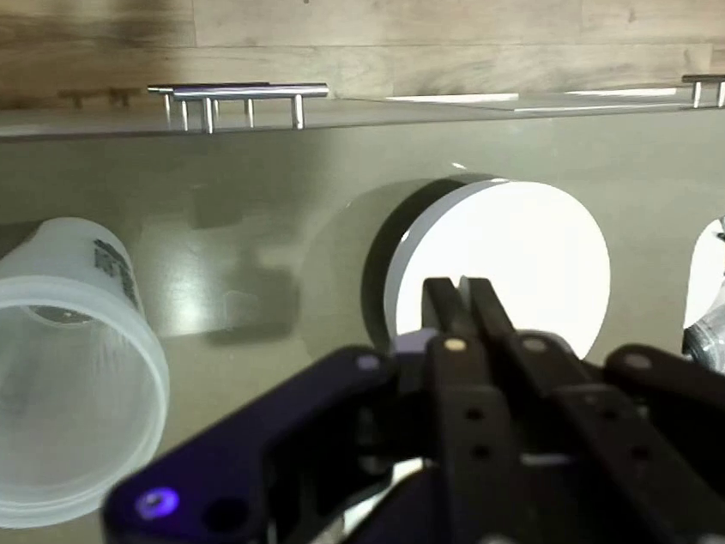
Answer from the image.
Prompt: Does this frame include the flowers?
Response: no

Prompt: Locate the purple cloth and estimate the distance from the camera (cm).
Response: no purple cloth in view

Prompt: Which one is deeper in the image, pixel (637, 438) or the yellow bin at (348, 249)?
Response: no yellow bin in view

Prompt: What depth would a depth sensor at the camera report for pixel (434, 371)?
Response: ~11.9 centimeters

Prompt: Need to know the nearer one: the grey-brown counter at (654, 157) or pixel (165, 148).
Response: pixel (165, 148)

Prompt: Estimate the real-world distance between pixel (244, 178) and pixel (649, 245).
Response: ~35.5 centimeters

